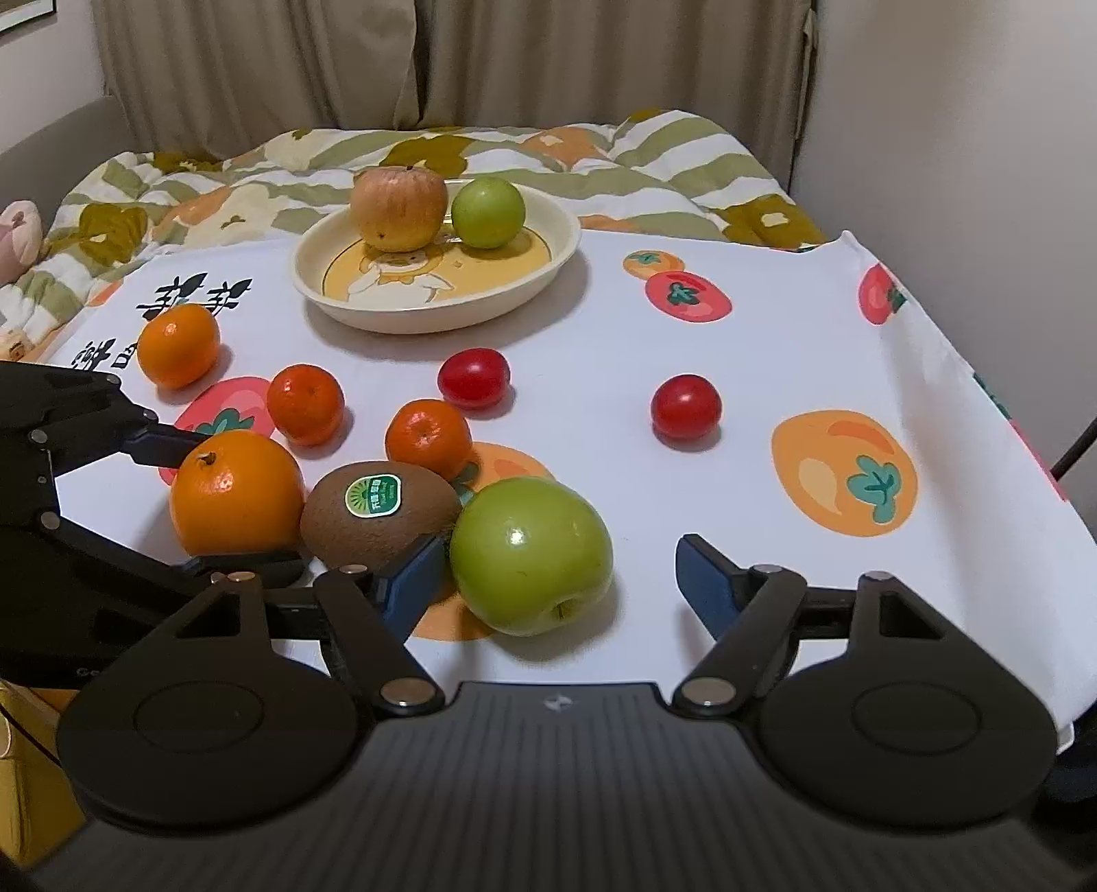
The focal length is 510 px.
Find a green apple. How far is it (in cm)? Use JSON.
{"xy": [531, 549], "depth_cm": 13.1}
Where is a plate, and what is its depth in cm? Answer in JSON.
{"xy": [329, 267], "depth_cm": 33.5}
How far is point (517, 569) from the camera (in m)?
0.13
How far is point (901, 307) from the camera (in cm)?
27.5
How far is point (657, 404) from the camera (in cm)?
23.7
